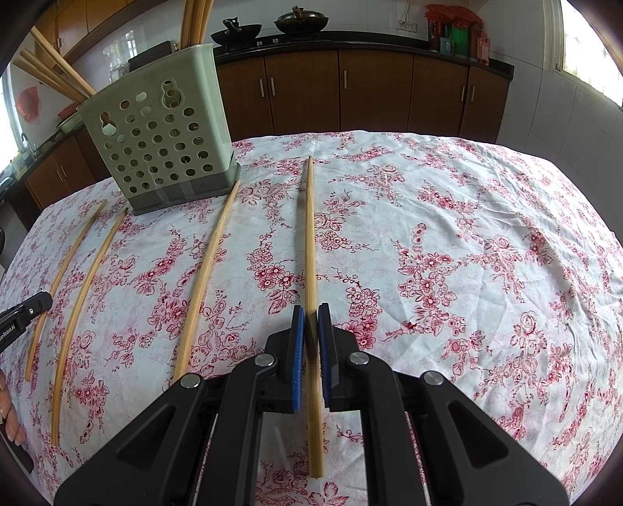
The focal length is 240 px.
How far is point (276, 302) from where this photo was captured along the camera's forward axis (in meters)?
0.14

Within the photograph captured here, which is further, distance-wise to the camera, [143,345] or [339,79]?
[339,79]

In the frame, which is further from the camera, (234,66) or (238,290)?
(234,66)

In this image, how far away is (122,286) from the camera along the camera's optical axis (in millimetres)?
148

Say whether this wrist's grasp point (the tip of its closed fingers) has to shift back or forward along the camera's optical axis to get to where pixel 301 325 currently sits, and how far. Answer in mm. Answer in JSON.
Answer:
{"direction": "back", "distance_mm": 26}

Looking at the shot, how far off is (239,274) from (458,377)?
0.14 m

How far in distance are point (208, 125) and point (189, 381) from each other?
0.18 meters

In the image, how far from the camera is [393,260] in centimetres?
15.1

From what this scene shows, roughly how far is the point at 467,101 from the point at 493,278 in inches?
59.69

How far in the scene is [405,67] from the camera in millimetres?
915

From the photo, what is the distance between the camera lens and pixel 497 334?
0.351ft

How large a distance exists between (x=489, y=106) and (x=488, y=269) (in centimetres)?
163.0

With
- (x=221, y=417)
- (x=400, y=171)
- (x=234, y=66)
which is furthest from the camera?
(x=234, y=66)

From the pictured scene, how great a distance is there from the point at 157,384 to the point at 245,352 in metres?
0.06

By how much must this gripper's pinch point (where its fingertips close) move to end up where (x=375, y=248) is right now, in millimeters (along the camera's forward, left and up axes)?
(30, -43, 40)

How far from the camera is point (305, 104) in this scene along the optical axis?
3.619 feet

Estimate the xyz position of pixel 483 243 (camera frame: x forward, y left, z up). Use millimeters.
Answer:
(156, -137, 8)

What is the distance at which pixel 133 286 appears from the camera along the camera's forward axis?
0.15m

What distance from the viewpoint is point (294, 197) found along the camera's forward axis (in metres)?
0.20

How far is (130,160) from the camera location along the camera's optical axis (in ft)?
0.54

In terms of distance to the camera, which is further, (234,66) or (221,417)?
(234,66)

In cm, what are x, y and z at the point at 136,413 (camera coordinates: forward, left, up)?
(8.8, 10.1, -9.3)

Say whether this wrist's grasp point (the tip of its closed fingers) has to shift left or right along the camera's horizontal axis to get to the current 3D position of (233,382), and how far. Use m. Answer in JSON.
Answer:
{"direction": "left", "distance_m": 0.026}

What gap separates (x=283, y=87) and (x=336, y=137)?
40.90 inches

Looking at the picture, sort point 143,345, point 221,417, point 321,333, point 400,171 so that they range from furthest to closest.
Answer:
1. point 400,171
2. point 143,345
3. point 321,333
4. point 221,417

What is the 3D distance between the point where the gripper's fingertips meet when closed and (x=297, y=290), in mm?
20

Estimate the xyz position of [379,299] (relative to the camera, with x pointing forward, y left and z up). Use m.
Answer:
(0.134, -0.040, -0.027)
